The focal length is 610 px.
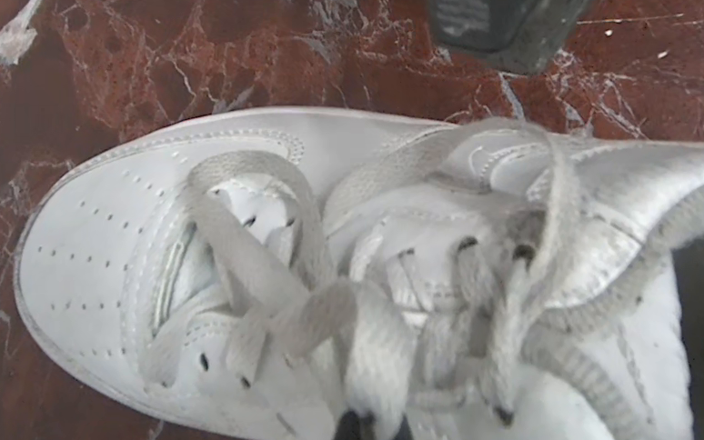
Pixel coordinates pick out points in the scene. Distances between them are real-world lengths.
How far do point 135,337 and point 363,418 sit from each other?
0.094m

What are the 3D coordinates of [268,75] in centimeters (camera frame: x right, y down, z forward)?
(-3.3, -5.6, 24.4)

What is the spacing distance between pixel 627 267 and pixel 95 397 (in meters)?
0.209

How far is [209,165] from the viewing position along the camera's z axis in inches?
7.04

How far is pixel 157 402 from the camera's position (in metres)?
0.178

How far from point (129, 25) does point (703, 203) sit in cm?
24.0

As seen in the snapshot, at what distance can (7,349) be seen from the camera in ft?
0.867

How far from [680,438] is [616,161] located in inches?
1.74

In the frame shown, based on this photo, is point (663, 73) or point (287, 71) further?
point (287, 71)

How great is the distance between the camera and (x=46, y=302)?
7.69 inches

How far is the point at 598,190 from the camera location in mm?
111

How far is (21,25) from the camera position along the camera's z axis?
286 mm

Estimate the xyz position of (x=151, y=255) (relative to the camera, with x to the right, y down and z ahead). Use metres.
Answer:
(-0.052, 0.007, 0.168)

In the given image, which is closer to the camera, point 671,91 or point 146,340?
point 146,340

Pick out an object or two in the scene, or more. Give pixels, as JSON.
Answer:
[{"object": "white lace", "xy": [380, 355]}]

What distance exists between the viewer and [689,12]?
7.77 inches

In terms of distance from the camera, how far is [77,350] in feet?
0.627

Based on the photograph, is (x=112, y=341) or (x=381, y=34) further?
(x=381, y=34)
